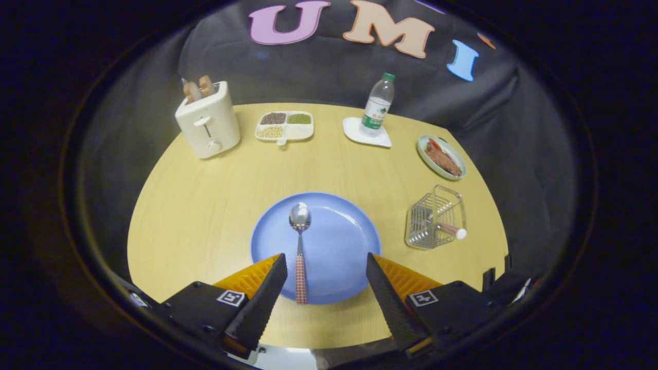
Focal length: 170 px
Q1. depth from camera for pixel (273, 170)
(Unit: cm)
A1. Approximately 35.1 cm.

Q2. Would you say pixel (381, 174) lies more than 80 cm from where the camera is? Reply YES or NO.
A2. NO

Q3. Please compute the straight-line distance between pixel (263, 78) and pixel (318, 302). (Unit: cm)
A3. About 79.3 cm, straight-line.

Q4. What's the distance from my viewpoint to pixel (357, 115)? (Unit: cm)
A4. It's 55.0 cm away.

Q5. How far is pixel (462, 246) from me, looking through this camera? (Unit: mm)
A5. Maybe 303 mm.

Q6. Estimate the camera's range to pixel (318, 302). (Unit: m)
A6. Roughly 0.199 m from the viewpoint.

